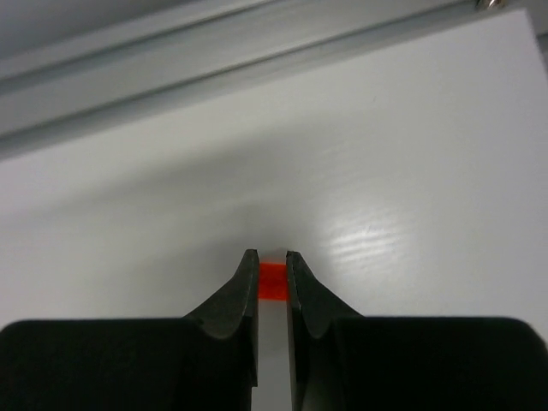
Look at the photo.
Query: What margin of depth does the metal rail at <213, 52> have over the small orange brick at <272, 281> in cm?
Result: 3.9 centimeters
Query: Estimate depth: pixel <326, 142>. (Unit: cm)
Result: 15.4 centimeters
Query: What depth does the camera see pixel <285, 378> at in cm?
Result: 15.0 centimeters
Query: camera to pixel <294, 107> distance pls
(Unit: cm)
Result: 15.5 centimeters
